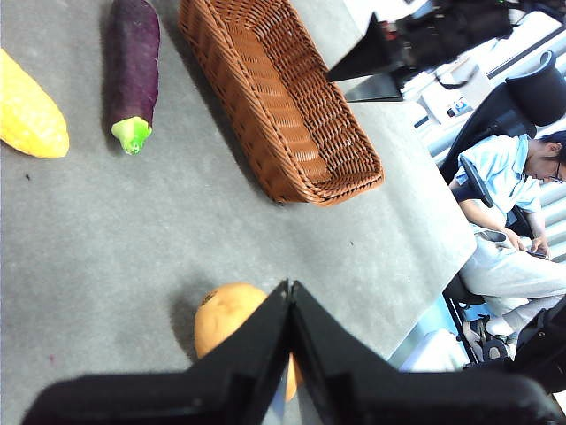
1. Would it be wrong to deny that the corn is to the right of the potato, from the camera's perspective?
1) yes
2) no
2
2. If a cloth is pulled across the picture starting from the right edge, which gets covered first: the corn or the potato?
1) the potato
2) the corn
1
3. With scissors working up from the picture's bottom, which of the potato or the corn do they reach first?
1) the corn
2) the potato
2
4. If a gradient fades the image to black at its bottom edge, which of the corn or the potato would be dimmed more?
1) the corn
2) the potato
2
